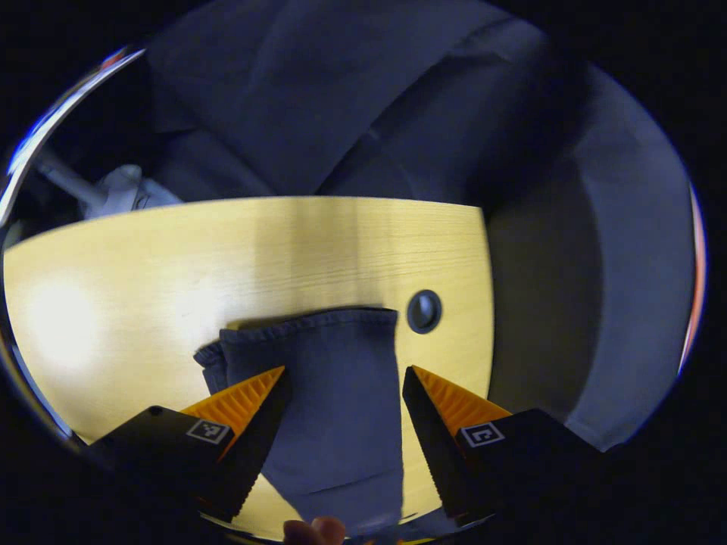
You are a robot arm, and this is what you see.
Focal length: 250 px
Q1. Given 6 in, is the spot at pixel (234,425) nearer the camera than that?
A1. yes

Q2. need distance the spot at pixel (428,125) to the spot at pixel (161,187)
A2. Roughly 39.1 in.

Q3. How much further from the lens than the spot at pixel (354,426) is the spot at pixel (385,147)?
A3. 9.2 in behind.

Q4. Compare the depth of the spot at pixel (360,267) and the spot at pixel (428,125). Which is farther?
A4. I think the spot at pixel (428,125).

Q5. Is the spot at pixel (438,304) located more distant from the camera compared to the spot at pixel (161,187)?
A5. no

